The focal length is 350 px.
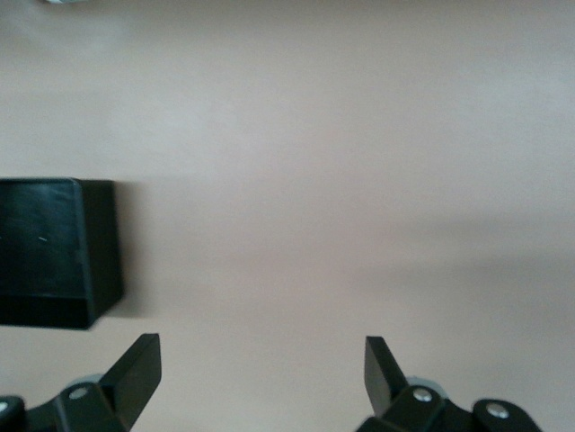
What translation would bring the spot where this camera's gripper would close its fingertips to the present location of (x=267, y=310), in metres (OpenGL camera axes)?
(-0.029, -0.103, -0.446)

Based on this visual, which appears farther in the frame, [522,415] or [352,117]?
[352,117]

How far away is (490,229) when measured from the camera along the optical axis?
0.542m

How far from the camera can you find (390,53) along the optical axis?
525 millimetres

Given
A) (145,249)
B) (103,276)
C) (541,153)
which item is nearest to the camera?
(541,153)

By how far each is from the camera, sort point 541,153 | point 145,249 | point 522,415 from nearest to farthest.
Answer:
point 522,415 → point 541,153 → point 145,249

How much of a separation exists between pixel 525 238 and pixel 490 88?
236 millimetres

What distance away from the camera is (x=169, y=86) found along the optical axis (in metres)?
0.576

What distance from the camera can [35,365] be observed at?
0.694 metres

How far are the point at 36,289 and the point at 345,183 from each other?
610mm

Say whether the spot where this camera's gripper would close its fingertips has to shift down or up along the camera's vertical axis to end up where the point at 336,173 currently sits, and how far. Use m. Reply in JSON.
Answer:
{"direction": "up", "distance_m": 0.131}

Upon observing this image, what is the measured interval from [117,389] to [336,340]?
1.743 ft

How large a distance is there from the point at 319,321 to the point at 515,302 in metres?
0.317

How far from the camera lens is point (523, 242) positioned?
539 millimetres

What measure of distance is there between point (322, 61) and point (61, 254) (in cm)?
57.4

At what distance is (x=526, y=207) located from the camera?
1.742 feet

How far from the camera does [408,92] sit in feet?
1.736

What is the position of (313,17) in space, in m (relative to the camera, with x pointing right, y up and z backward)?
(0.036, 0.307, -0.531)

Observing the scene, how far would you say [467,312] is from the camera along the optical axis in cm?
56.5

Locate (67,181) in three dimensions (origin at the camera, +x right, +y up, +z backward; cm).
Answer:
(-34.4, 5.6, -53.5)

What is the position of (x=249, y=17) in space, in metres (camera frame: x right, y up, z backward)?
(-0.064, 0.314, -0.543)

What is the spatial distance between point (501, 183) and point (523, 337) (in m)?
0.256

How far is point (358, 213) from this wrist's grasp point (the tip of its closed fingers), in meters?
0.425

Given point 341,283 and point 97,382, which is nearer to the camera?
point 97,382

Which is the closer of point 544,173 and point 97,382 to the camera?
point 97,382

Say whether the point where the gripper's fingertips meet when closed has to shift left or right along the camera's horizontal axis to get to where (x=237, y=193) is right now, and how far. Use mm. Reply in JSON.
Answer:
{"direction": "left", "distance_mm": 77}

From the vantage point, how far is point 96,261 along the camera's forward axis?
55.1 cm
